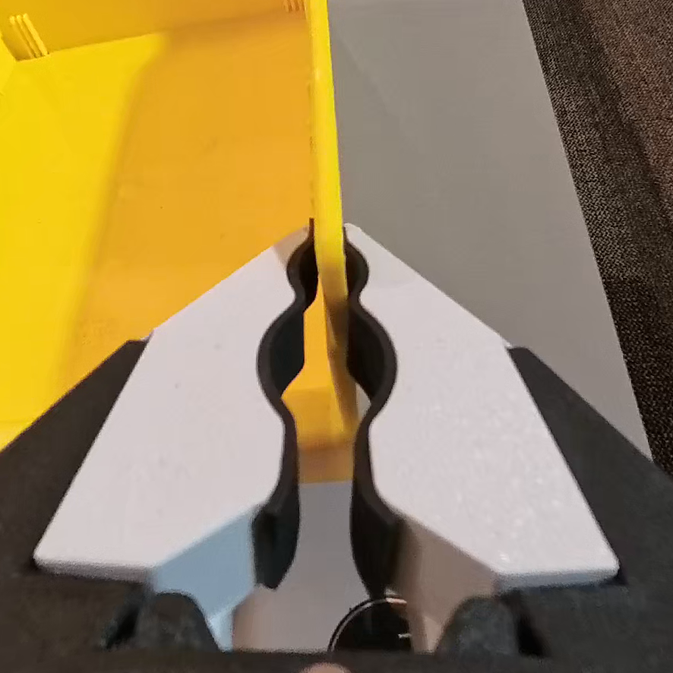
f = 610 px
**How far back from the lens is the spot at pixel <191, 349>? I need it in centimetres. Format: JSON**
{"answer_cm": 9.4}

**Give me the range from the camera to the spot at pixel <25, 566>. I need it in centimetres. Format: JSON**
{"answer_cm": 6.6}

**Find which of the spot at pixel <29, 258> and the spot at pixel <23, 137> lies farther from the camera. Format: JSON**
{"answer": "spot at pixel <23, 137>"}

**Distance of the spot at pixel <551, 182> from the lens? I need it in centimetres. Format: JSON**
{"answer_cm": 23.9}

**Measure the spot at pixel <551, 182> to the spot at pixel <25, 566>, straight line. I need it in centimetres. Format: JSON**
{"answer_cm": 22.6}

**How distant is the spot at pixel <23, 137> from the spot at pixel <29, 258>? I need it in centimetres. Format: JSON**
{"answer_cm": 8.6}

